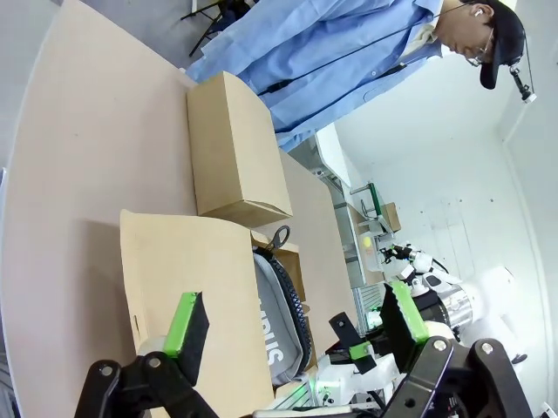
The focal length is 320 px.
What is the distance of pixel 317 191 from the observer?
3.776ft

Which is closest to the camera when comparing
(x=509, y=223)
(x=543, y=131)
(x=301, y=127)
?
(x=301, y=127)

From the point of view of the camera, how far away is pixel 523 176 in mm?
2880

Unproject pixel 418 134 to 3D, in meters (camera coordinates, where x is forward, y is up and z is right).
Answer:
(3.273, 0.896, 1.576)

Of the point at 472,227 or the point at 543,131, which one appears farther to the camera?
the point at 472,227

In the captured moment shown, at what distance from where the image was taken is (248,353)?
35.9cm

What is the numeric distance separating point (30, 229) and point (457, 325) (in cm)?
63.6

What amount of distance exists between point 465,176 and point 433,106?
969mm

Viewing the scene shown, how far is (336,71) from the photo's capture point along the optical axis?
0.714 meters

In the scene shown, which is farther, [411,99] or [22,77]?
[411,99]

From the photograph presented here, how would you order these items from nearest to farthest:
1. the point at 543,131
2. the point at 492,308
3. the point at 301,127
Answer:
the point at 492,308, the point at 301,127, the point at 543,131

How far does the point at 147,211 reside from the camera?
0.390 metres

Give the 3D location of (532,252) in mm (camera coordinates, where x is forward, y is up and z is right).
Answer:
(2745, -436, 2869)

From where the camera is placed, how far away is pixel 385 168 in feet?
12.144

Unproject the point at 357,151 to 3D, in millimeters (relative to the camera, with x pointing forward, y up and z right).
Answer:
(3517, 720, 899)

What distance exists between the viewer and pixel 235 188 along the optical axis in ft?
1.501

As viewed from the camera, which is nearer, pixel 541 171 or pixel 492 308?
pixel 492 308

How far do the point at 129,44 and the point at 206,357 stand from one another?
1.531 ft

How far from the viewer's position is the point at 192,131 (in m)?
0.511

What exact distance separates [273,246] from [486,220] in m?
3.506

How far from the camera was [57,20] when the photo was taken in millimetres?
287

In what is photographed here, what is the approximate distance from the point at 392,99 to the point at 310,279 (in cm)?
262.8

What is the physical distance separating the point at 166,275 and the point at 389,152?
362.5 centimetres
